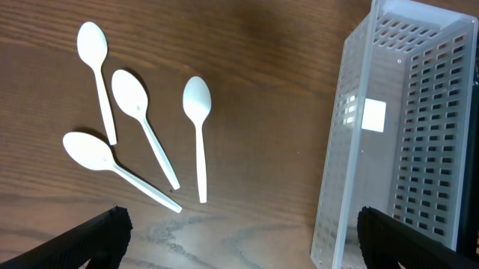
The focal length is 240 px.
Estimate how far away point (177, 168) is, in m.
0.320
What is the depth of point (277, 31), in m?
0.350
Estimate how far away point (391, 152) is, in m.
0.351
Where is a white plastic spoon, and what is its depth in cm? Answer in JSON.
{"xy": [127, 88], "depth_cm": 31.4}
